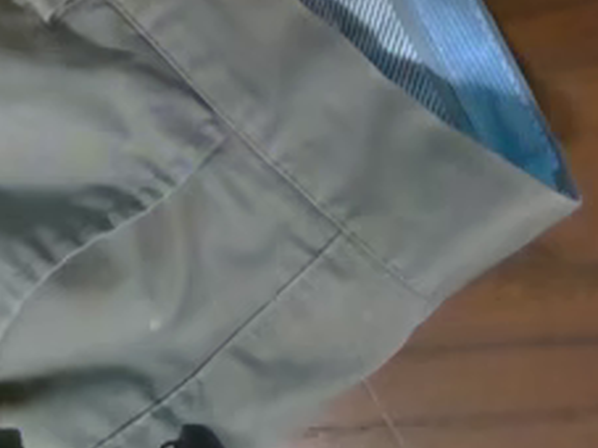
Query: how far away is the spot at 551,285 from the camera in this shot
Result: about 24.8 centimeters
Query: What is the distance between the camera and the spot at 443,206?
Result: about 23.8 centimeters
Query: How far does the camera sit from the spot at 343,175?
Result: about 23.8 centimeters
